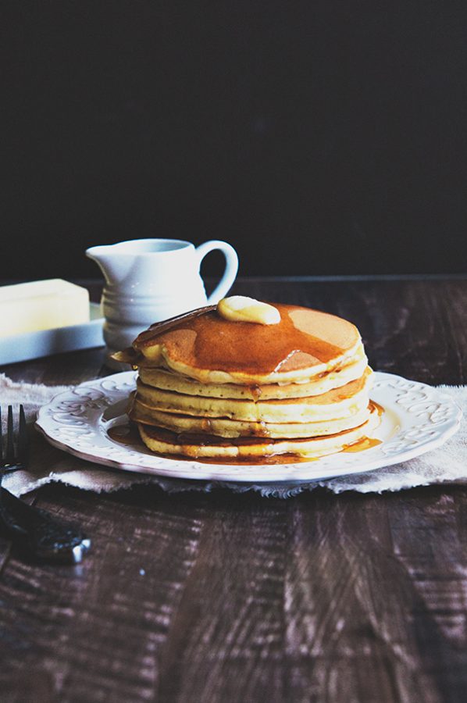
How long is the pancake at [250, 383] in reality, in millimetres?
124
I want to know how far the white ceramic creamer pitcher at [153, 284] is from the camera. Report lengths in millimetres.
978
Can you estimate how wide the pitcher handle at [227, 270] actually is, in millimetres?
28
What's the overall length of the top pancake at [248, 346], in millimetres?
130
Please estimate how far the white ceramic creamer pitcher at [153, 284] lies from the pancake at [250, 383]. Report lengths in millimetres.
268
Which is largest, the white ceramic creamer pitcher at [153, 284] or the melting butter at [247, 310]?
white ceramic creamer pitcher
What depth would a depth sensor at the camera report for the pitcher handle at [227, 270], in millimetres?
1038
